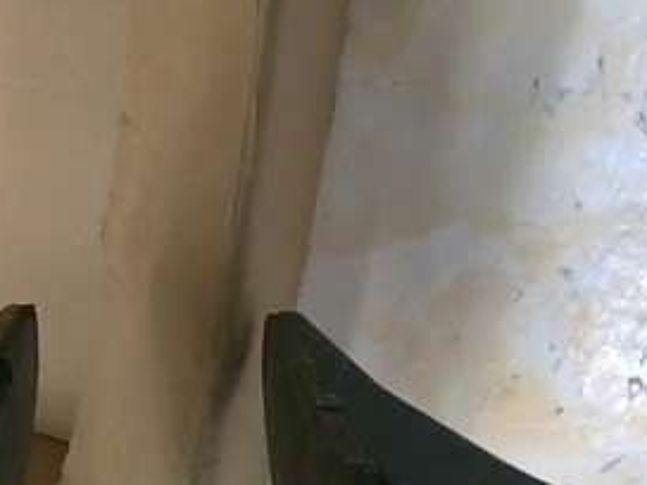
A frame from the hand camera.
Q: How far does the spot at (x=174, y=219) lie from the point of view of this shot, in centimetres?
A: Somewhere near 14.9 centimetres.
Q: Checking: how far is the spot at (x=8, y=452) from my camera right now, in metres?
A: 0.115 metres from the camera.
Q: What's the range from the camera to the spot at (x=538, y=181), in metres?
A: It's roughly 0.187 metres from the lens.
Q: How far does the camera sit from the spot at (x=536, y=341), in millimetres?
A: It's roughly 197 millimetres from the lens.
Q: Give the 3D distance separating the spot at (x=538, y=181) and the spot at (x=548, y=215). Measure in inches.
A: Close to 0.3 inches.
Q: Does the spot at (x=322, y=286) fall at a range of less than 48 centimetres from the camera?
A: Yes
